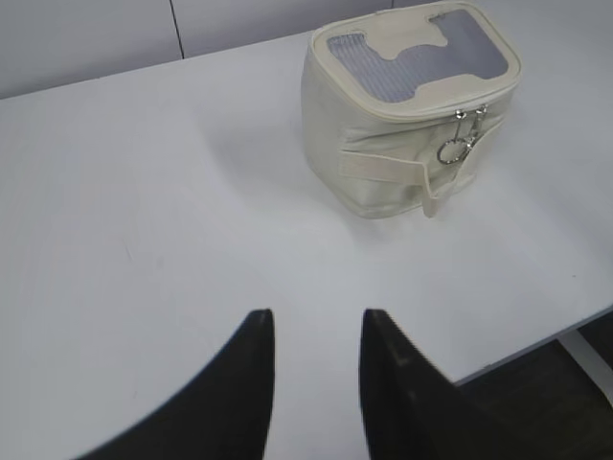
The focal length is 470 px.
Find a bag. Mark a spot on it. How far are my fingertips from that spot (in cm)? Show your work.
Where the fingertips would meet: at (317, 353), depth ≈ 12.0 cm
Bag: at (407, 86), depth ≈ 39.9 cm
Ahead = object depth − fingertip depth = 39.9 − 12.0 = 27.9 cm
Right of the fingertips ≈ 8.3 cm
Down from the fingertips ≈ -14.3 cm
Total distance = √(ahead² + right² + down²) = √(27.9² + 8.3² + (-14.3)²) = 32.4 cm
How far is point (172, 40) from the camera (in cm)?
69.6
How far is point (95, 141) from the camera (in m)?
0.564
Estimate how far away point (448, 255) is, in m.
0.447
